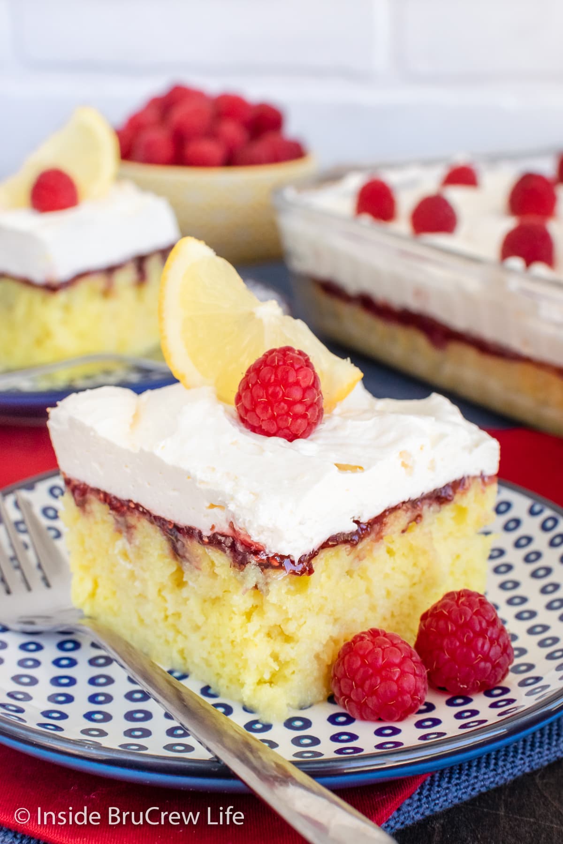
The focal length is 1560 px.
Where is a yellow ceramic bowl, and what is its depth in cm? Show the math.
Position in the image: (224, 202)
Endpoints: (120, 174), (273, 213)
Size in the image = sqrt((273 - 120)^2 + (213 - 174)^2) = 158 px
True size: about 6.8 cm
Distance = focal length * true size / size in the image = 1560 * 6.8 / 158 = 67.1 cm
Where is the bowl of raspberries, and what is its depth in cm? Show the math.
Position in the image: (214, 165)
Endpoints: (142, 106), (280, 246)
Size in the image = sqrt((280 - 142)^2 + (246 - 106)^2) = 197 px
True size: about 8.6 cm
Distance = focal length * true size / size in the image = 1560 * 8.6 / 197 = 68.1 cm
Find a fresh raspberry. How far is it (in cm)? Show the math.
Position in the image: (463, 643)
Endpoints: (447, 592), (479, 690)
Size in the image = sqrt((479 - 447)^2 + (690 - 592)^2) = 103 px
True size: about 2.4 cm
Distance = focal length * true size / size in the image = 1560 * 2.4 / 103 = 36.3 cm
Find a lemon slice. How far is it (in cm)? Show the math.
Position in the image: (231, 327)
Endpoints: (160, 286), (348, 392)
Size in the image = sqrt((348 - 160)^2 + (392 - 286)^2) = 216 px
True size: about 5.4 cm
Distance = focal length * true size / size in the image = 1560 * 5.4 / 216 = 39.0 cm
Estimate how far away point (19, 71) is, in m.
0.898
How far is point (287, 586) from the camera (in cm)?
35.4
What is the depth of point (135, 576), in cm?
38.9
